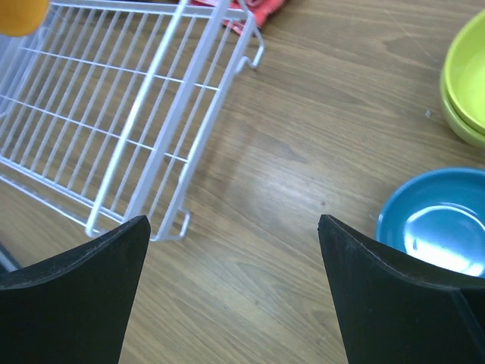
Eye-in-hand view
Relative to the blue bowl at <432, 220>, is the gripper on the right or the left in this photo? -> Left
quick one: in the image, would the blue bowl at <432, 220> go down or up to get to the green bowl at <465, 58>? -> Up
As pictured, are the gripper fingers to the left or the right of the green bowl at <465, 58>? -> Left
